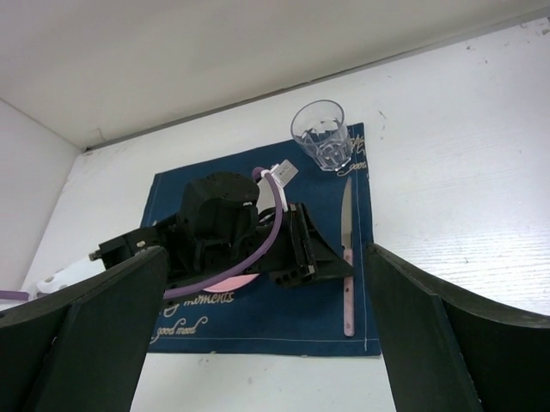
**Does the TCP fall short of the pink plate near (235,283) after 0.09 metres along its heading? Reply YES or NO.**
YES

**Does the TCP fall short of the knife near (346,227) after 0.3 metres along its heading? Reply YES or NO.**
NO

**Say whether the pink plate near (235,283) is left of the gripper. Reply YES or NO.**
YES

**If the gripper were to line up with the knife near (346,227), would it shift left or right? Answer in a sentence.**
In the photo, the knife near (346,227) is found to the right of the gripper.

